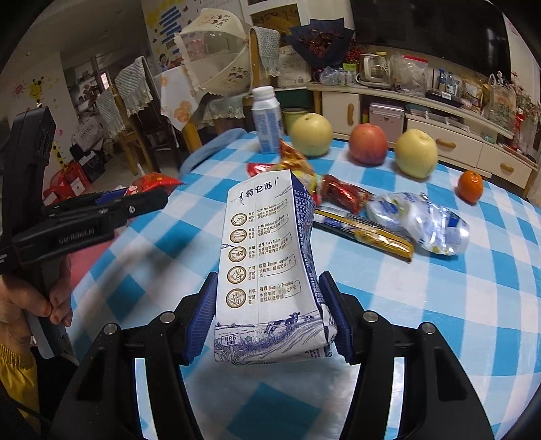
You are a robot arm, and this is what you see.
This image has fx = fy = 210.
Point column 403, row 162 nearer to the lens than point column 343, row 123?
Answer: Yes.
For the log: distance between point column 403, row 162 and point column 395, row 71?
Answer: About 105.9 cm.
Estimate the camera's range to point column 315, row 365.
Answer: About 13.7 cm.
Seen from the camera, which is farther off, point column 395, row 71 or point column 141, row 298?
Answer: Point column 395, row 71.
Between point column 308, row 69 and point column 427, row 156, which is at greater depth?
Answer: Point column 308, row 69.
